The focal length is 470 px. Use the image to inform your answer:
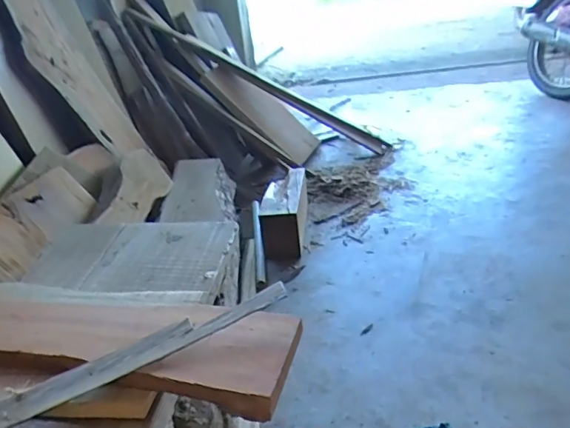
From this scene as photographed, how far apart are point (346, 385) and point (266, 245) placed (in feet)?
1.639

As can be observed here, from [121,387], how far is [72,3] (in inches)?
51.34

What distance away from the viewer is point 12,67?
1140 millimetres

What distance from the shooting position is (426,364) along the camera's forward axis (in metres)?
0.957

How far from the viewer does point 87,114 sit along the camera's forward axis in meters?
1.311

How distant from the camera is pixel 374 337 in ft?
3.366

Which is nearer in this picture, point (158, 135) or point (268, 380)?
point (268, 380)

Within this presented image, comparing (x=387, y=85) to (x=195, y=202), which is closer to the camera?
(x=195, y=202)

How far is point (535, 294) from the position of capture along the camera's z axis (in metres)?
1.080

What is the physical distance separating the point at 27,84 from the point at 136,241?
0.603 meters

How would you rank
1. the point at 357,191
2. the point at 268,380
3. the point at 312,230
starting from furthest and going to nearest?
the point at 357,191 → the point at 312,230 → the point at 268,380

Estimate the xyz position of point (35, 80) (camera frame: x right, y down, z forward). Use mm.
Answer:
(-627, -336, 1192)

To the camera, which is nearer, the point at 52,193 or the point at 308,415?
the point at 308,415

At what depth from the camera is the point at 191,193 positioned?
1.308 m

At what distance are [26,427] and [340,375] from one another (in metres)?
0.592

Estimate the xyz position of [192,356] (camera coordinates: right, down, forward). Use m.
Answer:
(-0.104, 0.160, 0.533)

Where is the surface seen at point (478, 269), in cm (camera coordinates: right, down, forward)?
(47.9, 13.6, 117.3)

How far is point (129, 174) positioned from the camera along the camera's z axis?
123.3cm

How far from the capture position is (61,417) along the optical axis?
525mm

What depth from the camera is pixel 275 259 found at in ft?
4.430

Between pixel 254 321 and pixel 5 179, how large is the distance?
2.536 ft

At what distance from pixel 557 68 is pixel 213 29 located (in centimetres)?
155.5

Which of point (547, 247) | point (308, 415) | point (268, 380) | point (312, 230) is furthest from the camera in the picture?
point (312, 230)
